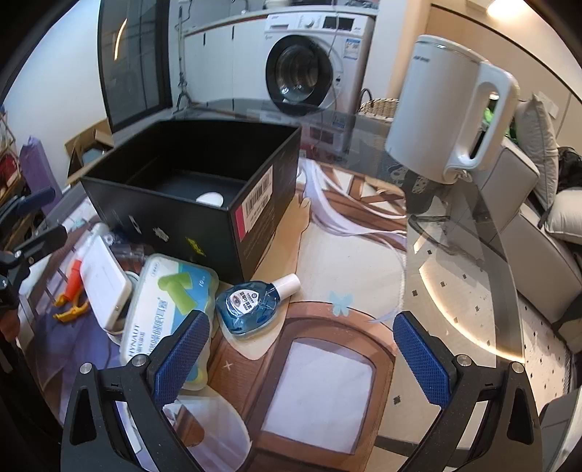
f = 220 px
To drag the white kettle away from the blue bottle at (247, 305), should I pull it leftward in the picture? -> no
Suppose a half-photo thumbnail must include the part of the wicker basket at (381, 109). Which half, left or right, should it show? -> right
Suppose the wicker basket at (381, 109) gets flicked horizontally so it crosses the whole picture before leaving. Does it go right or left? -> left
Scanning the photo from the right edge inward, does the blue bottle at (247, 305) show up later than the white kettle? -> yes
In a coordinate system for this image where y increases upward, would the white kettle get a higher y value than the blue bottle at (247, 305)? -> yes
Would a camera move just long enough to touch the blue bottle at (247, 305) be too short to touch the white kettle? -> yes
